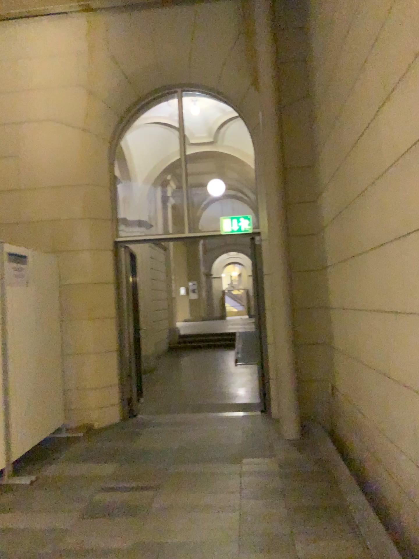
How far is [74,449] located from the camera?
4.48 metres

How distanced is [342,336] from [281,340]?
0.85 m

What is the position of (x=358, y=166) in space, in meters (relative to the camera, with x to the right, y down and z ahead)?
(0.97, -0.70, 3.04)

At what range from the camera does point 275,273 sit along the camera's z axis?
15.0ft

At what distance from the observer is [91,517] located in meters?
3.00

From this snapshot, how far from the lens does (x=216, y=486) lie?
11.2 feet

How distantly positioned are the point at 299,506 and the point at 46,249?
11.3 feet

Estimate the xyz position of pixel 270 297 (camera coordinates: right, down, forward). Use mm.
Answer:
(609, 231, 4574)

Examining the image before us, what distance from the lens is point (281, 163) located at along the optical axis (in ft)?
15.6

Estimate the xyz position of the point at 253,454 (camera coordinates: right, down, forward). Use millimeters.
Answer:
(392, 1588, 4098)

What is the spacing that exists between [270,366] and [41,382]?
227cm

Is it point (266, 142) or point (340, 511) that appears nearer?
point (340, 511)

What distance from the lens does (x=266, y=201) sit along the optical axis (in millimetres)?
4629

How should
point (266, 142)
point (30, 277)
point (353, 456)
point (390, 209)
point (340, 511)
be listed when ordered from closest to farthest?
point (390, 209) < point (340, 511) < point (353, 456) < point (30, 277) < point (266, 142)

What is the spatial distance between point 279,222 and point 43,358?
8.92ft

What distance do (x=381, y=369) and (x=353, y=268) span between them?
32.2 inches

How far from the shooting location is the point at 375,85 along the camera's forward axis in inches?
102

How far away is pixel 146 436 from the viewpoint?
477cm

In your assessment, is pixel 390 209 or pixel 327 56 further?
pixel 327 56

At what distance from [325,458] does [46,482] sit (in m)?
2.26

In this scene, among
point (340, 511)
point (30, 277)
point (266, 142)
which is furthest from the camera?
point (266, 142)

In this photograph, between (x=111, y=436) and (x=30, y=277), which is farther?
(x=111, y=436)

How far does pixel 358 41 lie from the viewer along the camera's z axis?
9.57ft
